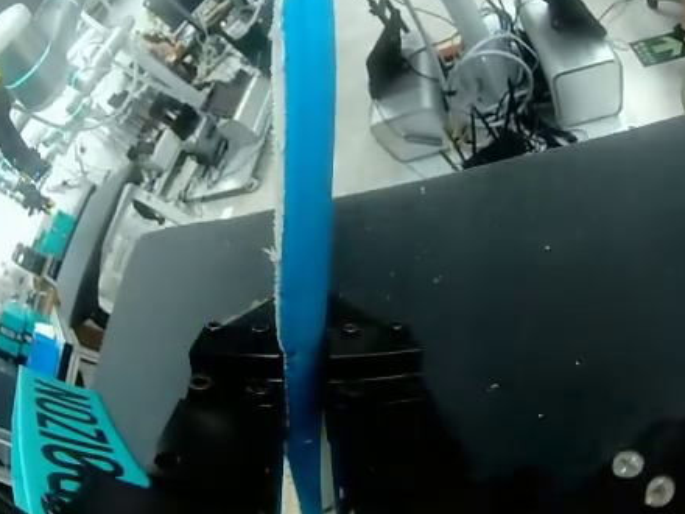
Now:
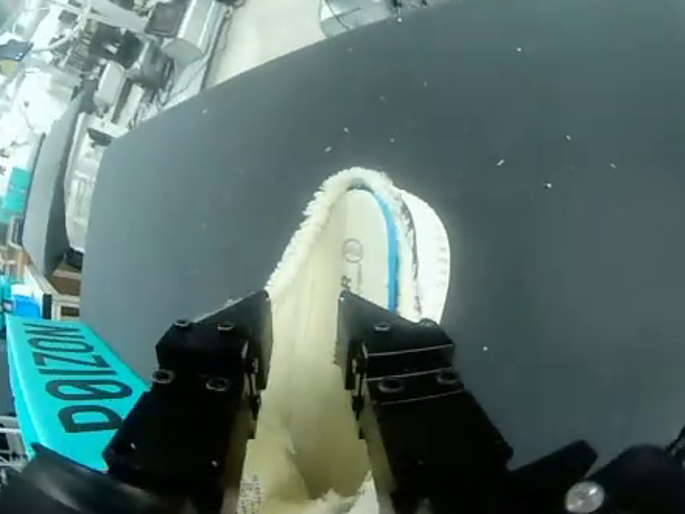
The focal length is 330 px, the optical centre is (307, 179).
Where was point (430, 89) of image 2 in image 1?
[437, 285]
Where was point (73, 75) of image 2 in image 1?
[131, 134]
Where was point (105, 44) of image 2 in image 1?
[165, 109]
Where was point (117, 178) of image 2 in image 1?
[145, 273]
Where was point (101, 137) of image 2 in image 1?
[146, 210]
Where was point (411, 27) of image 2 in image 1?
[432, 200]
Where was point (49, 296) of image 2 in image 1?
[70, 346]
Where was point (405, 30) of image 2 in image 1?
[425, 203]
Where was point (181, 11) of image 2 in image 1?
[239, 92]
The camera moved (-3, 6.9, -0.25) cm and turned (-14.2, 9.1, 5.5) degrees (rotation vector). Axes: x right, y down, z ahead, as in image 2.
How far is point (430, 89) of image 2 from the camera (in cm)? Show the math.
Same point in image 1: (437, 285)
Lens distortion: too large to triangulate
Depth by eye ≈ 20.1 cm
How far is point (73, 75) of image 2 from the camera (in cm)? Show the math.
Same point in image 1: (131, 134)
Lens distortion: too large to triangulate
Depth by eye ≈ 273.4 cm
